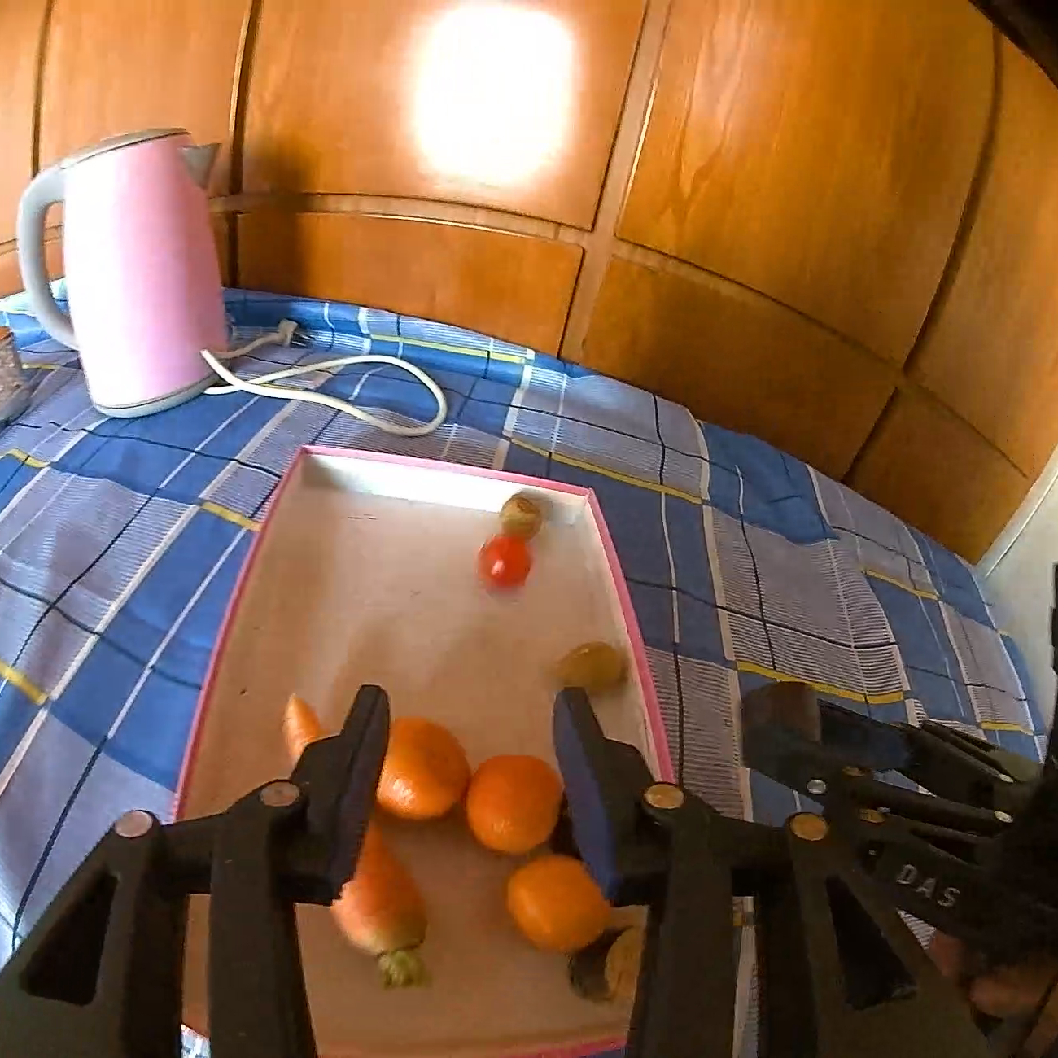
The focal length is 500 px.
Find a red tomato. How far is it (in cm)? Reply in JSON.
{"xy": [502, 560], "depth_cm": 26.8}
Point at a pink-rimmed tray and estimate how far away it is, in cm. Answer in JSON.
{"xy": [357, 585], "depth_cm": 25.9}
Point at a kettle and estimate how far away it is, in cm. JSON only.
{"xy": [145, 295], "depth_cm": 28.4}
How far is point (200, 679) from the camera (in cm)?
20.9
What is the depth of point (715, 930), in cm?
4.5
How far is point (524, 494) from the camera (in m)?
0.307
